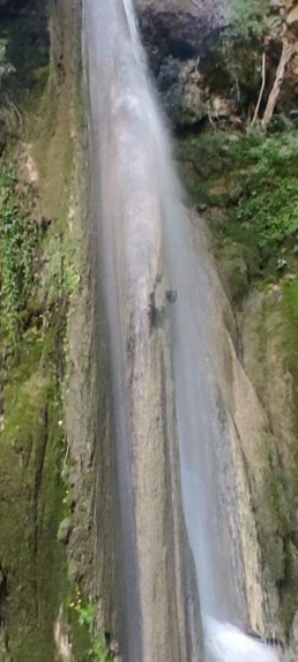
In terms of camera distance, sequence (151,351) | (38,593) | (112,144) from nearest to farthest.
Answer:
1. (38,593)
2. (151,351)
3. (112,144)

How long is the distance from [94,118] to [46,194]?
171 cm

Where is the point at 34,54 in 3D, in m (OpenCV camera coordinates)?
(-1.53, -3.67, 11.22)

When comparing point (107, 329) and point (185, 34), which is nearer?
point (107, 329)

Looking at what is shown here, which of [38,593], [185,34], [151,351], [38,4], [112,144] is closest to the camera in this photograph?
[38,593]

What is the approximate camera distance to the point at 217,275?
35.0 feet

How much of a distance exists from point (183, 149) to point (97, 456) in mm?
7003

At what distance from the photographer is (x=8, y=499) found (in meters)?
7.18

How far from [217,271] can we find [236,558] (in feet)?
13.4

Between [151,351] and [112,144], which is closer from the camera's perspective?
[151,351]

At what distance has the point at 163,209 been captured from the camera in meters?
9.54

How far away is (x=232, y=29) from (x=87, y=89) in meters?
5.36

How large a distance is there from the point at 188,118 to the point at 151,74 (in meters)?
0.96

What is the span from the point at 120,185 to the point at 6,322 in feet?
7.15

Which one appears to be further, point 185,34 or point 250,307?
point 185,34

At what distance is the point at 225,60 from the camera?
14.8 metres

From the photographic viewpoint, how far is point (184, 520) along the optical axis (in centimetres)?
768

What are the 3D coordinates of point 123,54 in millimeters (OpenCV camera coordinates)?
(-348, -3715, 11324)

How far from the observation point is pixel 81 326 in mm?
7936

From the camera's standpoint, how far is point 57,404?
765cm

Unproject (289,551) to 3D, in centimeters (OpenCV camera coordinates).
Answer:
(151, 238, 850)

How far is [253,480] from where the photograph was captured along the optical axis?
8.80 meters

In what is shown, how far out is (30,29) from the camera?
37.6 feet
